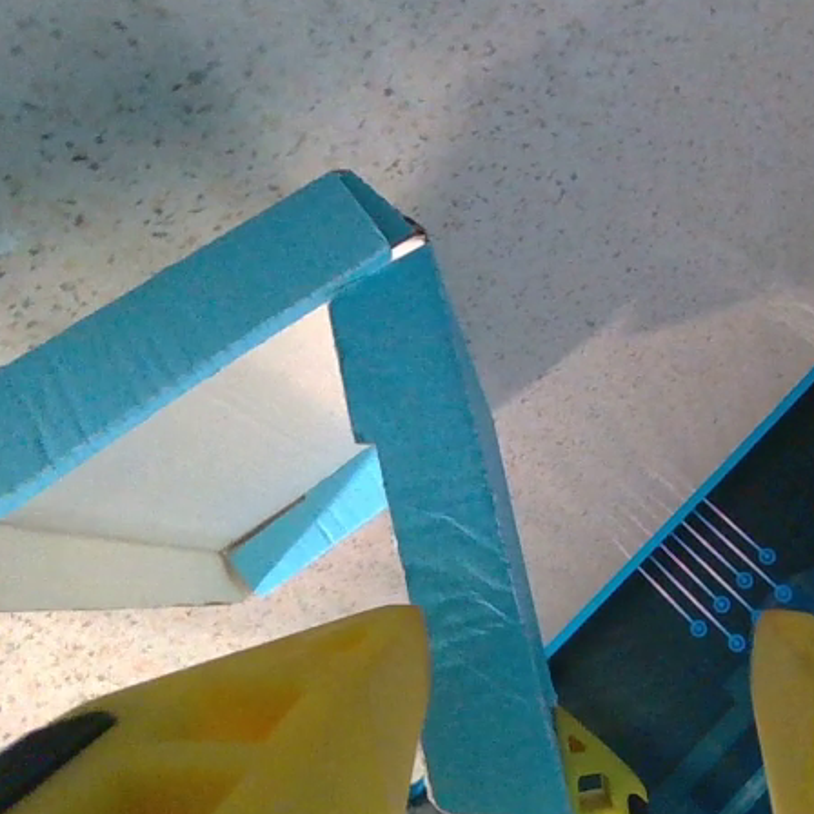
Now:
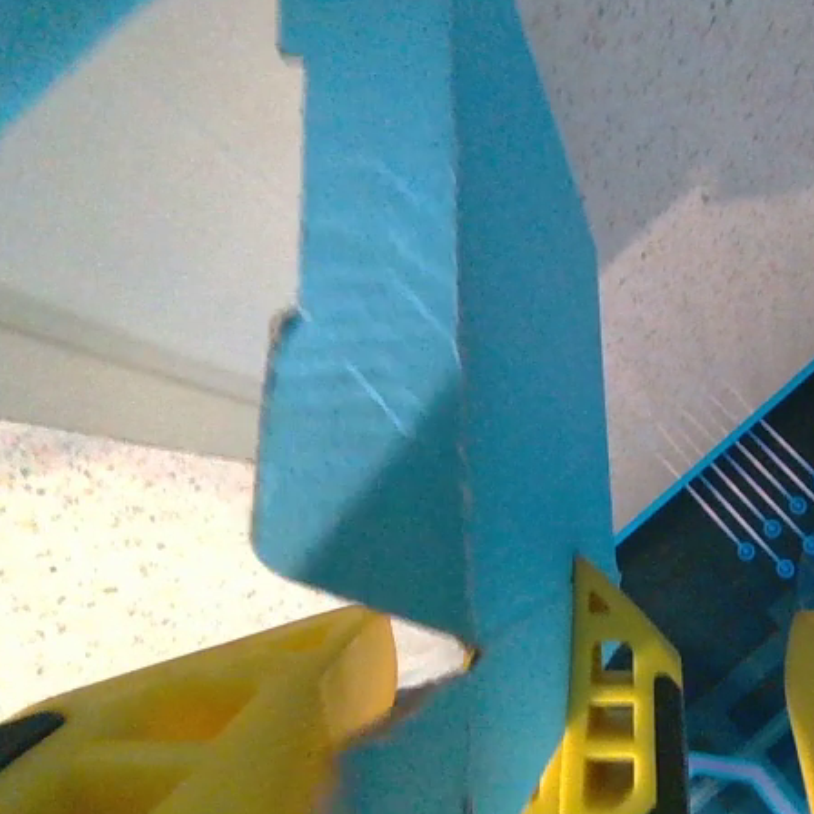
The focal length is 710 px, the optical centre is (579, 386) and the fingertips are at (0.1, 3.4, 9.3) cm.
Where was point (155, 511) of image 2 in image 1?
[93, 647]
